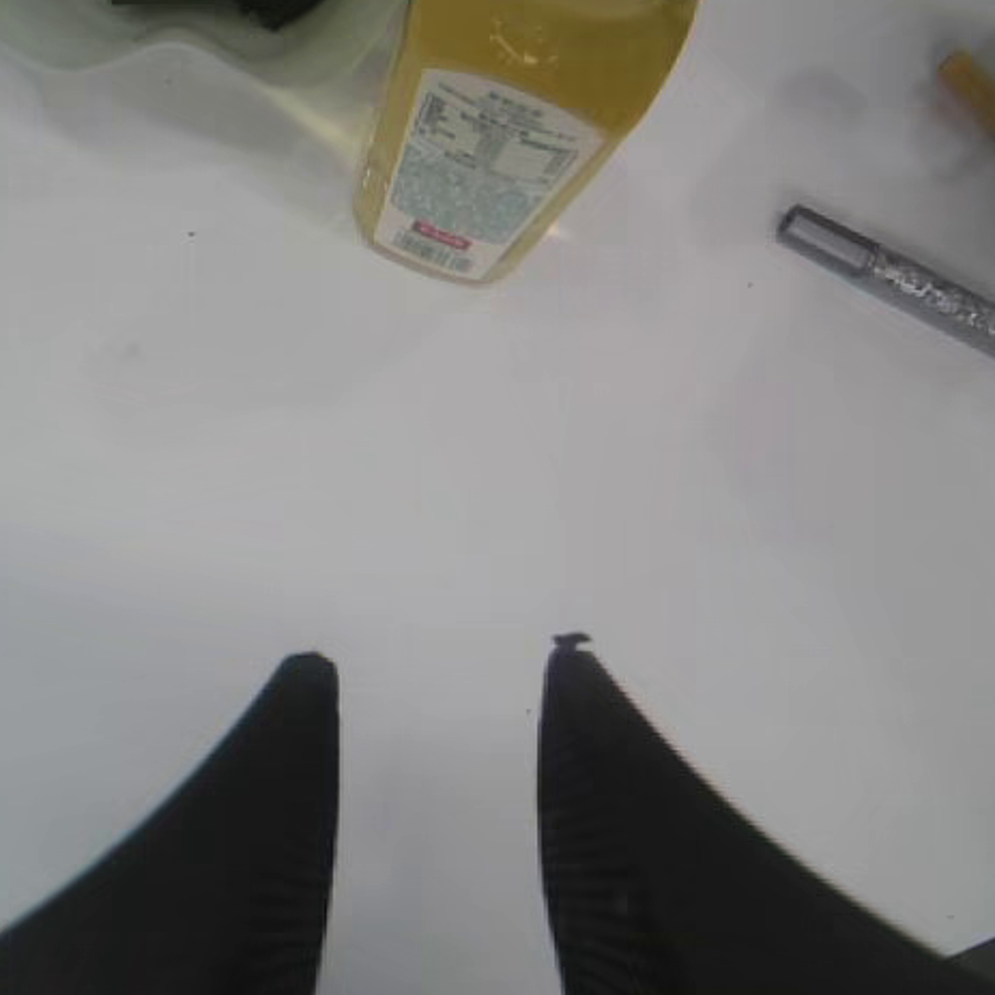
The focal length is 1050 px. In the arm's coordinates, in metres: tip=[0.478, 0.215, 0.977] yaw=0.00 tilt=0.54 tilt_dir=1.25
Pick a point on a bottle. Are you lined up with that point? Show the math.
Bottle: at (529, 71)
Spot straight below the gripper: (306, 646)
Error right in the image ≈ 0.034 m
Error up in the image ≈ 0.124 m
Image right, in the arm's axes = (cos(yaw), sin(yaw)) = (cos(0.00), sin(0.00)) = (1.000, 0.000)
Image up, in the arm's axes = (-sin(yaw), cos(yaw)) = (0.000, 1.000)
Move = error right × image right + error up × image up = 0.034 × (1.000, 0.000) + 0.124 × (0.000, 1.000) = (0.034, 0.124) m
Goal = tip + move = (0.478, 0.215) + (0.034, 0.124) = (0.512, 0.339) m
Length of the move = √(0.034² + 0.124²) = 0.129 m
Lined up (within 0.02 m)? 0.129 ≥ 0.02, so no
